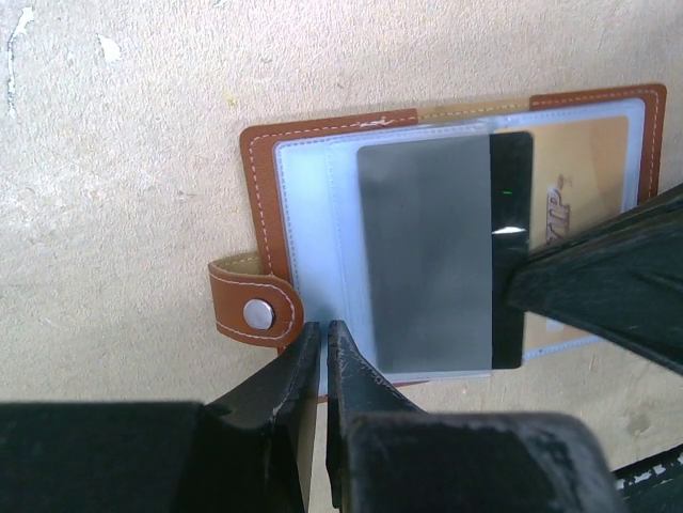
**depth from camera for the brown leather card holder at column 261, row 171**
13.5 centimeters

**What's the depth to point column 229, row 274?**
12.9 centimeters

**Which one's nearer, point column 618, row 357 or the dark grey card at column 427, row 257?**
the dark grey card at column 427, row 257

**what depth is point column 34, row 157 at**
12.3 centimeters

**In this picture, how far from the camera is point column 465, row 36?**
14.1 centimeters

